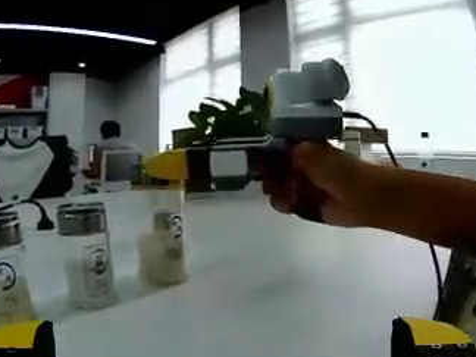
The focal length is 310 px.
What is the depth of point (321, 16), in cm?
239.8
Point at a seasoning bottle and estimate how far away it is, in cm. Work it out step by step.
Position in the image: (162, 246)
Endpoints: (138, 238), (183, 235)
Span in the image = √((183 - 138)² + (238 - 235)²) = 45 px
Real span ≈ 4.5 cm
Depth = focal length × real span / span in the image = 310 × 4.5 / 45 = 31.0 cm
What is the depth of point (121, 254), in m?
0.39
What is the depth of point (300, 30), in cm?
258.3
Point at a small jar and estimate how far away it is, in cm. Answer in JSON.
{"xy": [80, 221], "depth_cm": 22.9}
